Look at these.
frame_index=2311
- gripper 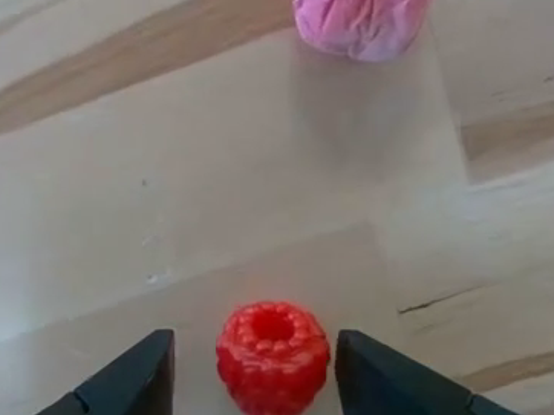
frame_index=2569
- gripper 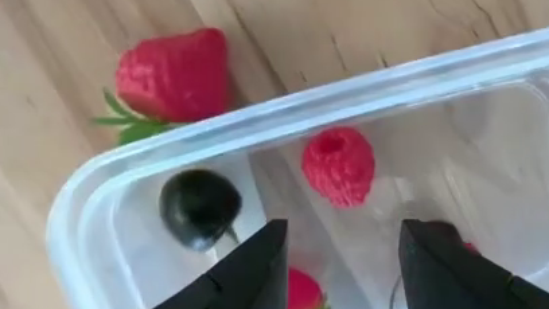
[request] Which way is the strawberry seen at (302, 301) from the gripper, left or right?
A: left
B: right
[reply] A: left
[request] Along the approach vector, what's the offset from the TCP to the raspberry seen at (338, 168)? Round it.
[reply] 1 inch
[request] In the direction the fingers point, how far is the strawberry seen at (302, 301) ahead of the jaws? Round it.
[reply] 1 inch
